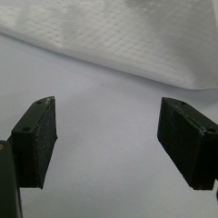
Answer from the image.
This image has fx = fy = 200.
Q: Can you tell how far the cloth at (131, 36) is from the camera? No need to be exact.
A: The cloth at (131, 36) lies at roughly 22 centimetres from the camera.
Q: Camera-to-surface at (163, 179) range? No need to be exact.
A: The range from the camera to the surface at (163, 179) is 16 centimetres.
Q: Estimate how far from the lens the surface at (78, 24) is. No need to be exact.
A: The estimated depth of the surface at (78, 24) from the camera is 20 centimetres.
